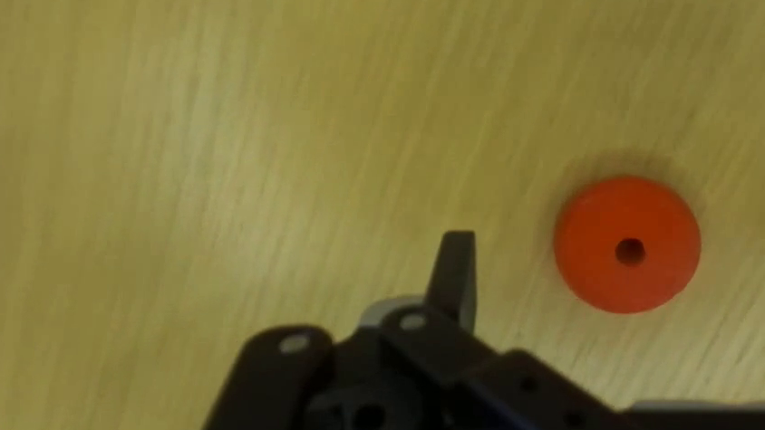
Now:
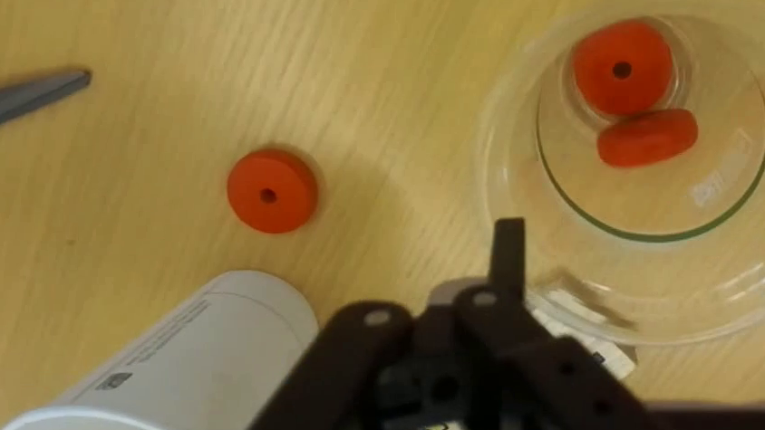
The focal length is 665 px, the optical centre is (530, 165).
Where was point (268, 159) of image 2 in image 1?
out of view
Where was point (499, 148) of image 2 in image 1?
out of view
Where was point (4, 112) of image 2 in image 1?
out of view
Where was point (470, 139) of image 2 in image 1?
out of view
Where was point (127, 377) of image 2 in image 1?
out of view
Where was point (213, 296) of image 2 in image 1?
out of view
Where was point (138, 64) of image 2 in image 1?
out of view
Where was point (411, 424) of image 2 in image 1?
on the gripper
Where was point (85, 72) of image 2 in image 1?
out of view
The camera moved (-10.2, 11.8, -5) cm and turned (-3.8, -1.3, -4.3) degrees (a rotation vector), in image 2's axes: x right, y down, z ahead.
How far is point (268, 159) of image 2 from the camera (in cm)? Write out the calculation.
In image 1: out of view, so can't triangulate
Depth: about 27.5 cm
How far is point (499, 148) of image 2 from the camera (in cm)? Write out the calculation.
In image 1: out of view, so can't triangulate
Depth: about 27.9 cm
